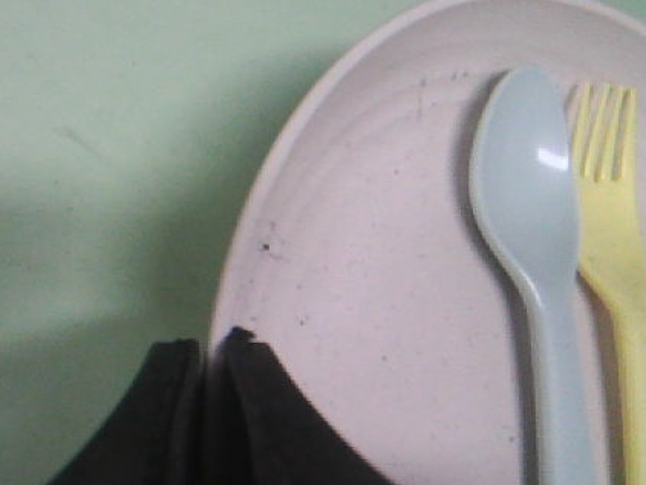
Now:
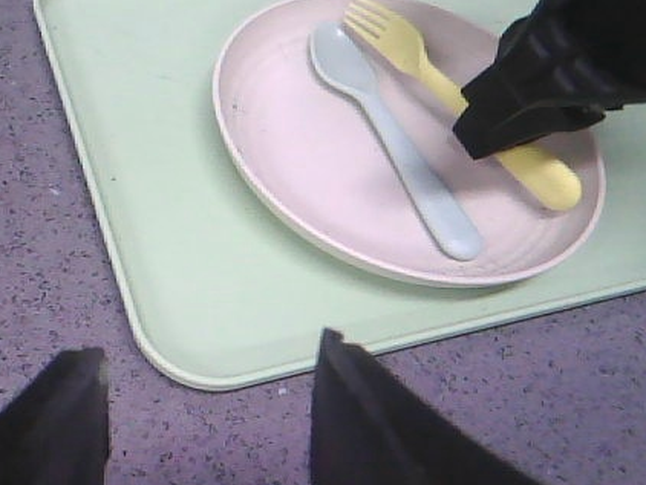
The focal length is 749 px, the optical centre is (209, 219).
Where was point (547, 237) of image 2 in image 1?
out of view
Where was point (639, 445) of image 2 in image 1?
out of view
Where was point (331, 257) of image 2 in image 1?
out of view
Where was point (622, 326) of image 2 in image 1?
out of view
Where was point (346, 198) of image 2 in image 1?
out of view
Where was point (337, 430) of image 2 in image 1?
on the gripper
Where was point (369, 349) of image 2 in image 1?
out of view
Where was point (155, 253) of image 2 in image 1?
out of view
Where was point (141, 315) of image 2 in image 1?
out of view
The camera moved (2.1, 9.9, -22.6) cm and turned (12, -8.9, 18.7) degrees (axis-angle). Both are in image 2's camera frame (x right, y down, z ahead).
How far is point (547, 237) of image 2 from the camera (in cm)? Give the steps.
Same point in image 1: out of view, so can't triangulate
Depth by eye ≈ 35.6 cm
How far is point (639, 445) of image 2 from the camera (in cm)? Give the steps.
Same point in image 1: out of view, so can't triangulate
Depth by eye ≈ 31.4 cm
